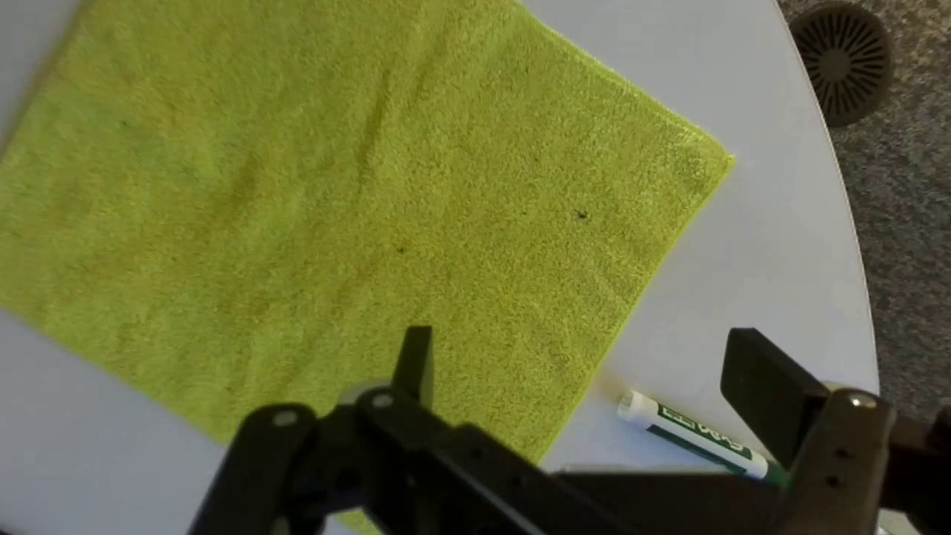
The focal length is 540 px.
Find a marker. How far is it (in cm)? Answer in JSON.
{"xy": [695, 435], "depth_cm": 31.4}
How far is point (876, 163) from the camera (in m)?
1.071
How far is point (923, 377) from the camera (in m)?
1.124
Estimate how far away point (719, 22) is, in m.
0.312
